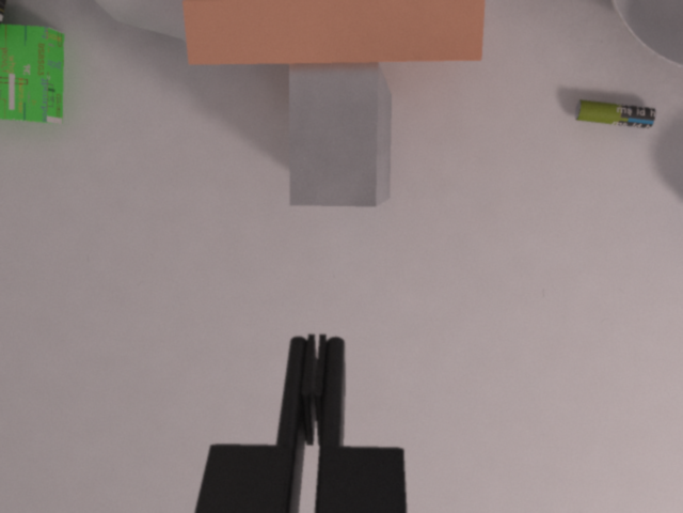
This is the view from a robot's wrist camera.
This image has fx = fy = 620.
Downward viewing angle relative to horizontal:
80°
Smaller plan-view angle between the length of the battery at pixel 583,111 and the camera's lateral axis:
7°
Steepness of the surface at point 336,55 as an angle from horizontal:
13°
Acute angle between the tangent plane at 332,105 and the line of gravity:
90°
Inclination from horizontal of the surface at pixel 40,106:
0°
